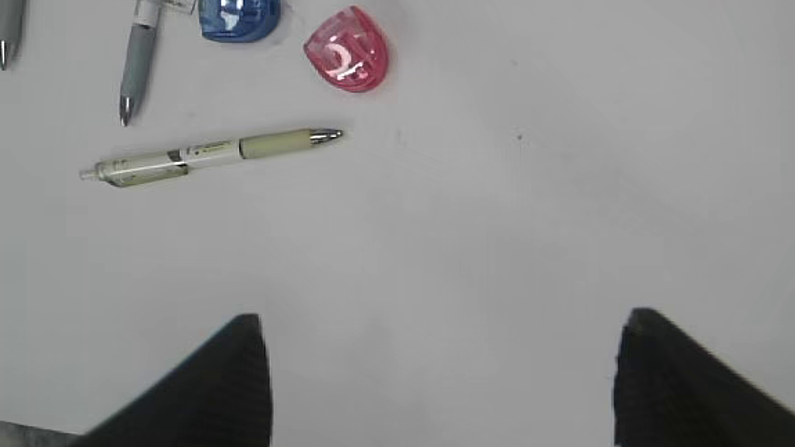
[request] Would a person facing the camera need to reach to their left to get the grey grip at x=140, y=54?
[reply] No
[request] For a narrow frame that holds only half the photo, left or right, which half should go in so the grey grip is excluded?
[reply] Right
